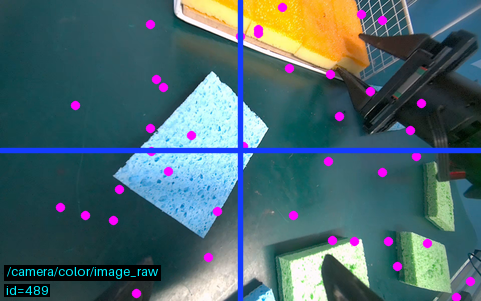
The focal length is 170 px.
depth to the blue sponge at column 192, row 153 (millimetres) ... 137
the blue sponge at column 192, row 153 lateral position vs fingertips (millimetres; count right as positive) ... -35
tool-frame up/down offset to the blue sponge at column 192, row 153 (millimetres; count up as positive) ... +36
